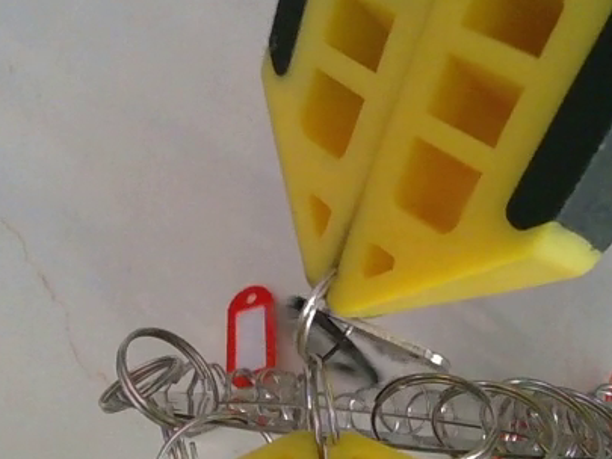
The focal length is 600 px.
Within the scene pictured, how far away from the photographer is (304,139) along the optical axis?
90 mm

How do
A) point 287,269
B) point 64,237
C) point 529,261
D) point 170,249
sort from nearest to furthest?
point 529,261, point 287,269, point 170,249, point 64,237

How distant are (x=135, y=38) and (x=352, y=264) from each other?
0.919 ft

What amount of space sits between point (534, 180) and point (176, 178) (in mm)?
247

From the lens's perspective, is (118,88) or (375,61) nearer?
(375,61)

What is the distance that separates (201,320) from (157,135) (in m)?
0.099

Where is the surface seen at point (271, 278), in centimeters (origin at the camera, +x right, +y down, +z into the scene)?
(-1.5, 2.2, 26.7)

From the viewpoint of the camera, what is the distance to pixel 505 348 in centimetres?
22.9

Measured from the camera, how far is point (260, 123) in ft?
0.944

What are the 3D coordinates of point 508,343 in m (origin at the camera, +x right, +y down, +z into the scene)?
(0.079, 0.045, 0.229)

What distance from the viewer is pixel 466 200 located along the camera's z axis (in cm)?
7.8

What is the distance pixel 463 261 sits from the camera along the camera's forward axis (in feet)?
0.243

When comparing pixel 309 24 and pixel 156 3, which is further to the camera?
pixel 156 3

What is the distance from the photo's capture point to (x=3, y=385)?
29.7cm

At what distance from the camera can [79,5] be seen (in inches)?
13.54

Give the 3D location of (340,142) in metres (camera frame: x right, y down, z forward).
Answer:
(0.005, -0.013, 0.092)

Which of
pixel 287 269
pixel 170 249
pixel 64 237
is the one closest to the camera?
pixel 287 269

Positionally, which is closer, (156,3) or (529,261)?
(529,261)

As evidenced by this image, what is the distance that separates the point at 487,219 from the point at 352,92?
30 millimetres

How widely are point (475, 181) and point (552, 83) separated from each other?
1.6 centimetres

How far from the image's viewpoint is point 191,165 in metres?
0.294

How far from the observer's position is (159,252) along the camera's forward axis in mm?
288

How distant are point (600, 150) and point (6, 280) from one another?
0.316 m
